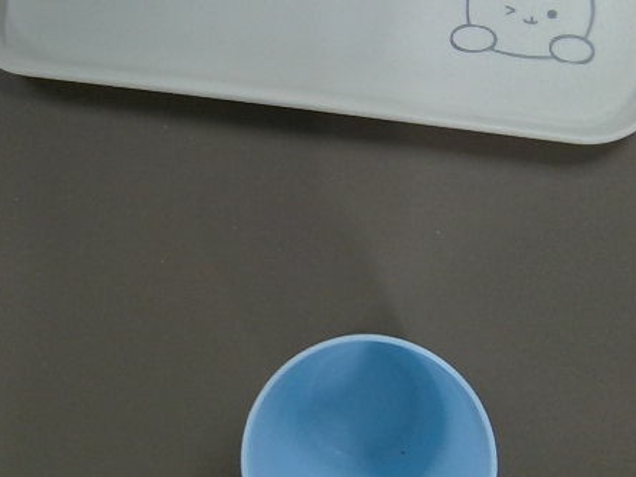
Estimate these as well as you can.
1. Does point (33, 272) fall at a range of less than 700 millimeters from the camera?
Yes.
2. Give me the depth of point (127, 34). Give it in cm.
Roughly 29.3 centimeters from the viewpoint.
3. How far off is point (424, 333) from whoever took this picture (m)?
The camera is 0.285 meters from point (424, 333).
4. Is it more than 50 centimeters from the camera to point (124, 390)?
No.
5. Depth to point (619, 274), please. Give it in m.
I'd say 0.281 meters.
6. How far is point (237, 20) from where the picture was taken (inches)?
11.5 inches or so.
